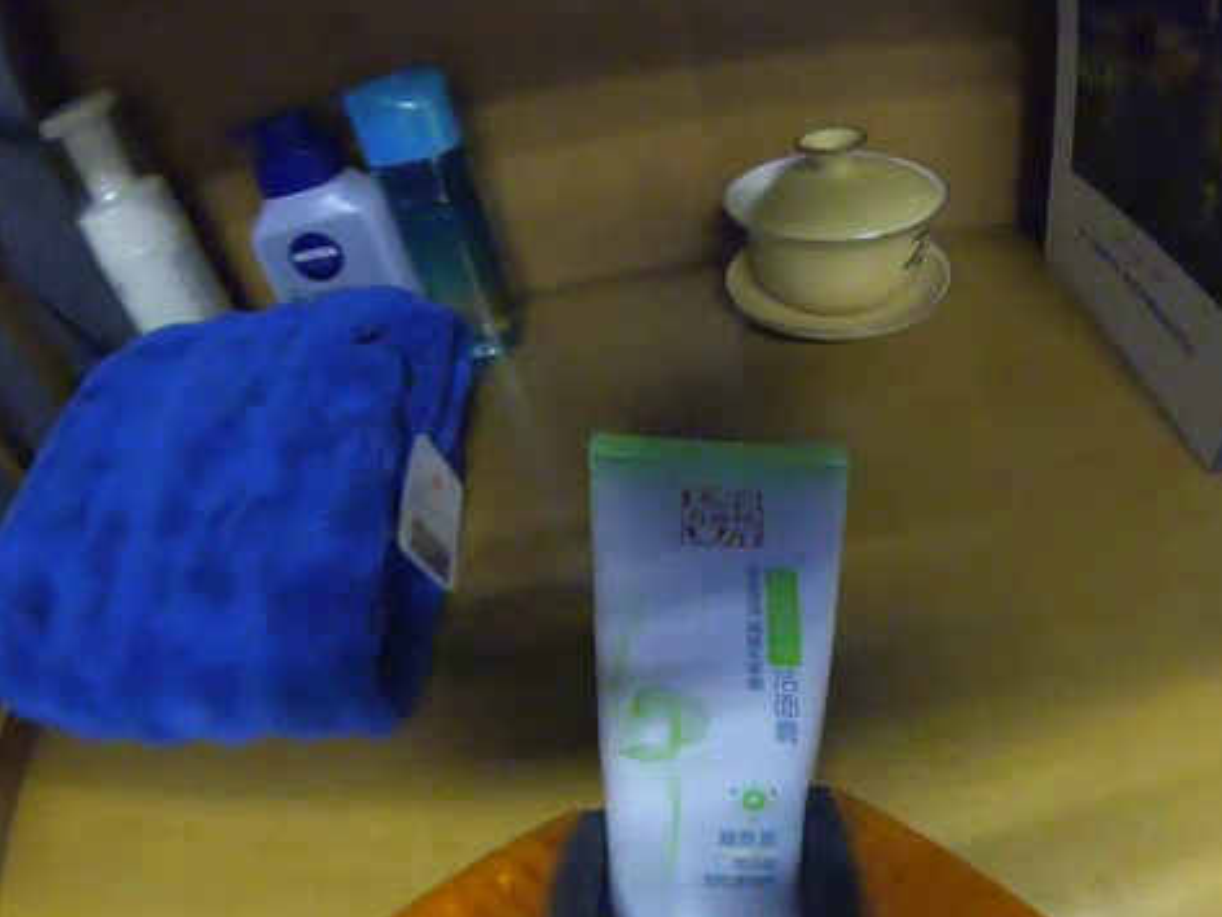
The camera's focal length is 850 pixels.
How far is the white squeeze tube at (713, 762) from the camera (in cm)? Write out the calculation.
True span: about 3.2 cm
Opposite edges: (601, 757), (813, 768)
Span in the image = sqrt((813 - 601)^2 + (768 - 757)^2) = 212 px
Depth = focal length * true span / span in the image = 850 * 3.2 / 212 = 12.8 cm
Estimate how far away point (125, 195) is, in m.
0.290
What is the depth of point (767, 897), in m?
0.116
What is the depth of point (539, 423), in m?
0.337
